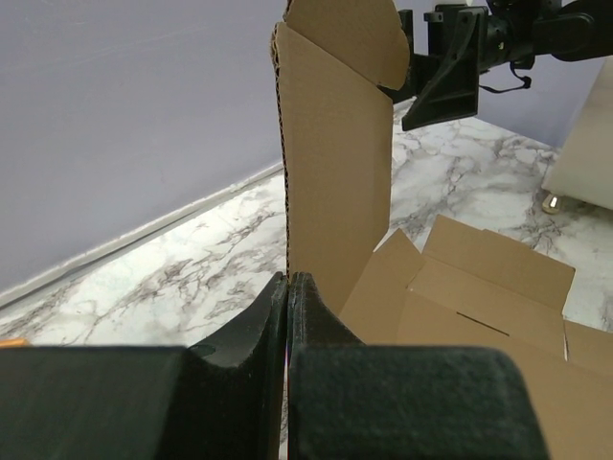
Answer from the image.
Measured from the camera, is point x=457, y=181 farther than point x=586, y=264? yes
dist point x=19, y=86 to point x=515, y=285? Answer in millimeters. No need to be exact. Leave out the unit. 593
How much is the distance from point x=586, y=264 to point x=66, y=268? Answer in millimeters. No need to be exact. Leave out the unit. 697
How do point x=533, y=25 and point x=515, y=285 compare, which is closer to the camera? point x=533, y=25
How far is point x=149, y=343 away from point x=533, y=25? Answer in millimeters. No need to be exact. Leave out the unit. 534
